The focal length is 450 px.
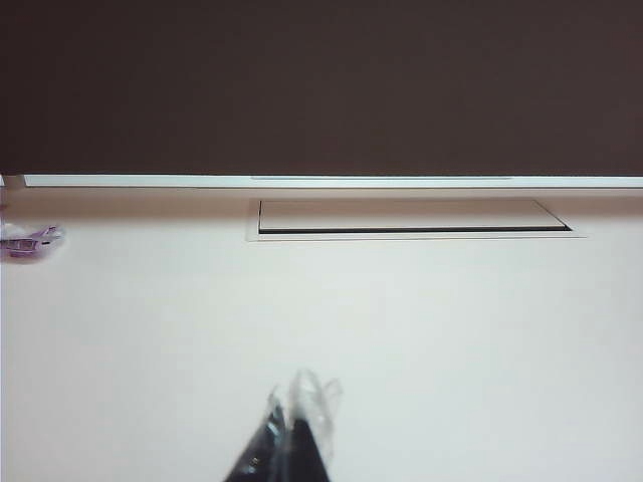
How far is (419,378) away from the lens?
328 millimetres

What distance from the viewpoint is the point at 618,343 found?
1.216 ft

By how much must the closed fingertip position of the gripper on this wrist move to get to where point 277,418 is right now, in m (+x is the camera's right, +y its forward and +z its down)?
(-0.024, 0.200, 0.076)

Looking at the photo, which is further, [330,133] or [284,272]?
[330,133]

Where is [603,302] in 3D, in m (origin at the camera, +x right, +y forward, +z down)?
(0.251, 0.421, 0.056)

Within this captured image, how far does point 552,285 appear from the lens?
0.44 meters

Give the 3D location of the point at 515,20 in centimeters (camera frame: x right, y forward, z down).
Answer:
(21.6, 53.3, -25.8)

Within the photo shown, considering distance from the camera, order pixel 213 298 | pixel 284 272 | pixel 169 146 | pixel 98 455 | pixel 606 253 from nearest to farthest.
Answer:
pixel 98 455 → pixel 213 298 → pixel 284 272 → pixel 606 253 → pixel 169 146

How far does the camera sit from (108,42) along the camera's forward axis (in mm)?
510

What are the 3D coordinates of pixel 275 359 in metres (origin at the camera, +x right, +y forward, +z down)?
(-0.040, 0.338, 0.087)

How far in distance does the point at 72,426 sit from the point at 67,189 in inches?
16.11

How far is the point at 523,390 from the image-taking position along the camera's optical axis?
322 mm

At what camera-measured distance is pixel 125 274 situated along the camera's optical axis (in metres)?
0.43

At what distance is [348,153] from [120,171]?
0.970 feet

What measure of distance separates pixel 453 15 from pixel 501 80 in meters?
0.10

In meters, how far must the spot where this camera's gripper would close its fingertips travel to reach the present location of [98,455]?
0.23

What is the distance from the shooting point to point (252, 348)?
1.139ft

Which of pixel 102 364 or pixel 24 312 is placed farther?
pixel 24 312

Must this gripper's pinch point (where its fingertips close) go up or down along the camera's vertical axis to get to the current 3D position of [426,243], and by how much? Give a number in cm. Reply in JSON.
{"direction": "up", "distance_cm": 3.7}

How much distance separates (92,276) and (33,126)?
0.832 feet

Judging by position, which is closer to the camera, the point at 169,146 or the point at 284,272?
the point at 284,272

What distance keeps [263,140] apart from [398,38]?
20.2 cm

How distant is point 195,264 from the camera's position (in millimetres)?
450

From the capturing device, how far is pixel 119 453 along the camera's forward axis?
266 mm

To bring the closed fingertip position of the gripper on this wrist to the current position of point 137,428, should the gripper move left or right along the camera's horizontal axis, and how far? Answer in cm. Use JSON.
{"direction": "left", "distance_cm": 10.9}

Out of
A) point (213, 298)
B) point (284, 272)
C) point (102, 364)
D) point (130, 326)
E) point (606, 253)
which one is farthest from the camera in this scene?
point (606, 253)

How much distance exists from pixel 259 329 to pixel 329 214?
23.0cm
